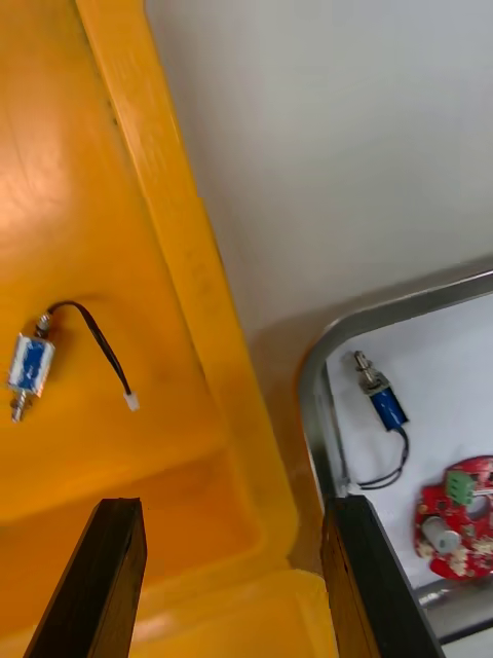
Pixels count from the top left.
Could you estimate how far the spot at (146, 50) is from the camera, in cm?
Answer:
10.7 centimetres
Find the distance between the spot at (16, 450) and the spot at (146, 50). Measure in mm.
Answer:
194 millimetres
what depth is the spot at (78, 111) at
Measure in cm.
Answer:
16.5 centimetres
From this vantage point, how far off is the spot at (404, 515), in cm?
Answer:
26.7 centimetres
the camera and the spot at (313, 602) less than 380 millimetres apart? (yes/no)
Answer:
Yes
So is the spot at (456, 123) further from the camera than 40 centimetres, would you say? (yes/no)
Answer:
No
